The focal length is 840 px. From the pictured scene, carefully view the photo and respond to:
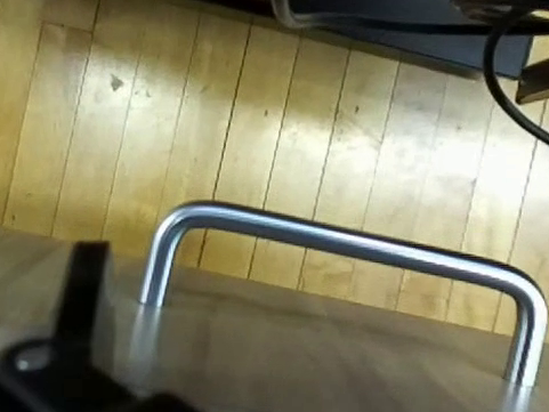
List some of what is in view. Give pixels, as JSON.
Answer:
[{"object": "handle", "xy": [344, 239]}]

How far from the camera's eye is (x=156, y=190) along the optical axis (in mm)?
878

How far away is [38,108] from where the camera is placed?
84.1 centimetres

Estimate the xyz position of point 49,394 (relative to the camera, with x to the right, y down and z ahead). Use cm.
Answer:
(-2.9, 2.4, 10.5)

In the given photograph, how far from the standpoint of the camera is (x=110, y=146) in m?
0.861

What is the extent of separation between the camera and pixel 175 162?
34.53 inches

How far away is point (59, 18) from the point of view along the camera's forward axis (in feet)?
2.732

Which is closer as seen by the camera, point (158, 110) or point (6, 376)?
point (6, 376)

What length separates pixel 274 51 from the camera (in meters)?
0.882

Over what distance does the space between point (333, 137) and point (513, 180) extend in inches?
8.12

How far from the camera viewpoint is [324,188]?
91.5 cm

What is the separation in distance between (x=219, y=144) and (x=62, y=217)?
0.603 ft

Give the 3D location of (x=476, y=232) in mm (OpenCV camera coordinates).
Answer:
(219, 28, 954)

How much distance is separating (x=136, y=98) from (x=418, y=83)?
30.2cm

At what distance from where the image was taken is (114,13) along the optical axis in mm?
842

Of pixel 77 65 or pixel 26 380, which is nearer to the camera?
pixel 26 380

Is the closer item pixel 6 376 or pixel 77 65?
pixel 6 376

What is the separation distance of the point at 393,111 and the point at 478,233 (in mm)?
168
